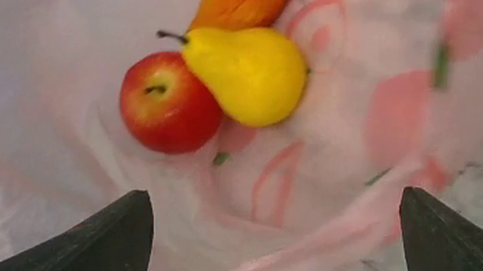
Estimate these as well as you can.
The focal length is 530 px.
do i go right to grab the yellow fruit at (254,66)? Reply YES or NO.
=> NO
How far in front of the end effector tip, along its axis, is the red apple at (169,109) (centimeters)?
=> 17.2 cm
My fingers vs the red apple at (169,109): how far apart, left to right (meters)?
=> Left 0.083 m
